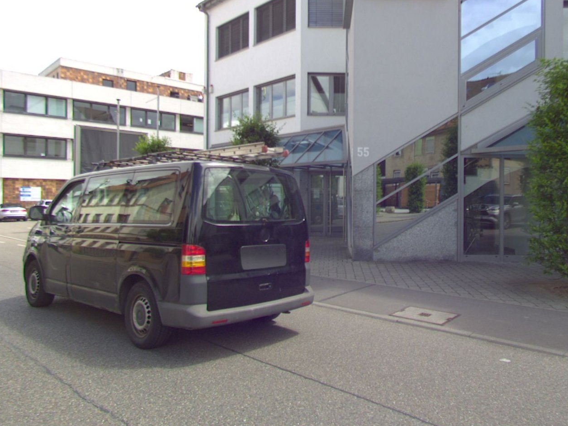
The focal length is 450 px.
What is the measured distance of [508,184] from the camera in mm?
12017

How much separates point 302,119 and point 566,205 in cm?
1114

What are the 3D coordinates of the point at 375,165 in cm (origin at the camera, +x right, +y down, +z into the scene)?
(209, -103, 1004)

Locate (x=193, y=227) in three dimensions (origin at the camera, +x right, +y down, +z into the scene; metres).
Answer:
(-0.79, 0.13, 4.10)

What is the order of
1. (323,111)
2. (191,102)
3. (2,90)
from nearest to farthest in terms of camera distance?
(323,111) → (2,90) → (191,102)

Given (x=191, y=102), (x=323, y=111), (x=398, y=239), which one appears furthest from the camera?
(x=191, y=102)

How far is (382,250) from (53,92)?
40159 mm

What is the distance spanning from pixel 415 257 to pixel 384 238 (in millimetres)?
826

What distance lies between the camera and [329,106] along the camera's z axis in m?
16.7

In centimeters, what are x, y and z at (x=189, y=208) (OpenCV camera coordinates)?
(-90, -5, 442)

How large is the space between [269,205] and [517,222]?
8630mm

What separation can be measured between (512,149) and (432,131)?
1.72 meters

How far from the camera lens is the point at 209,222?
4.06 m

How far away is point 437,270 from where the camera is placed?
29.9 feet

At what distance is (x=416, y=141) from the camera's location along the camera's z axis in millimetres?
10105

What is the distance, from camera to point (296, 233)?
4.64 m

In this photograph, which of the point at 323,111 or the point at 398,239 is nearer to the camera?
the point at 398,239

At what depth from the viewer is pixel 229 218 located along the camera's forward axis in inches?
157

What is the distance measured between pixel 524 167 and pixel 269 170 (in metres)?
7.85

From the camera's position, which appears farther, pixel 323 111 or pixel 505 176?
pixel 323 111

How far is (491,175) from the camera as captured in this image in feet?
33.3

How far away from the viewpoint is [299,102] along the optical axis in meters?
16.7

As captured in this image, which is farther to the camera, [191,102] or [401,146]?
[191,102]
